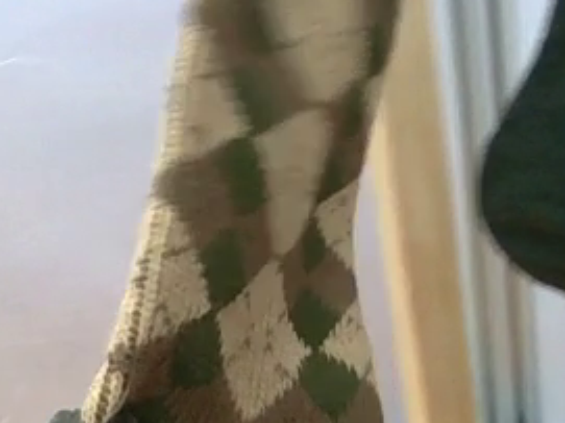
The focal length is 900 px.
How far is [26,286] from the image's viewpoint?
540mm

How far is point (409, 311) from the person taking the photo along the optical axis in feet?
1.054

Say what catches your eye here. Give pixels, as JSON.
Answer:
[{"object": "argyle sock", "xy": [259, 301]}]

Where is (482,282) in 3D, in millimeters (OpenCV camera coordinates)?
(139, 52, 667)

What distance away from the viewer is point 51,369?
0.557 meters

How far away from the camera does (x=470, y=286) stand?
26.42 inches

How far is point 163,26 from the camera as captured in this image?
0.544 metres

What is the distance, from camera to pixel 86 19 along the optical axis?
52.4 cm

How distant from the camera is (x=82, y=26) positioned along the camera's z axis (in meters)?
0.524

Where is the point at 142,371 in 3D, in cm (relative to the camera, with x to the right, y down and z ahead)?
(-2.2, 2.5, 13.5)

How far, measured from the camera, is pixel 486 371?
0.687 meters
